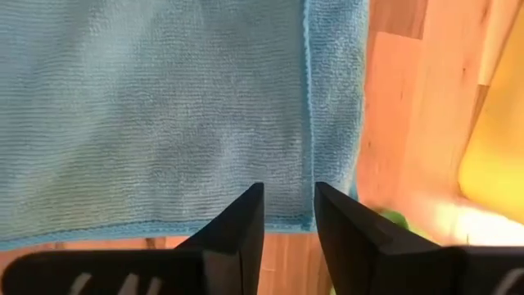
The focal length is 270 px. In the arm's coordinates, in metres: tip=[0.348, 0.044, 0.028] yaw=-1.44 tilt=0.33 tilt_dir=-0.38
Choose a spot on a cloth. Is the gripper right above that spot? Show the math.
Cloth: at (178, 99)
Spot straight below the gripper: (273, 177)
Error right in the picture: about -0.049 m
Error up in the picture: about 0.041 m
Picture right, in the arm's axes = (cos(yaw), sin(yaw)) = (cos(-1.44), sin(-1.44)) = (0.130, -0.991)
Picture up, in the arm's axes = (-sin(yaw), cos(yaw)) = (0.991, 0.130)
Move = error right * picture right + error up * picture up = -0.049 * (0.130, -0.991) + 0.041 * (0.991, 0.130) = (0.034, 0.054) m
Goal = tip + move = (0.348, 0.044) + (0.034, 0.054) = (0.382, 0.098) m
Distance to move = sqrt(0.034^2 + 0.054^2) = 0.064 m
Lined up (within 0.02 m)? 0.064 >= 0.02, so no
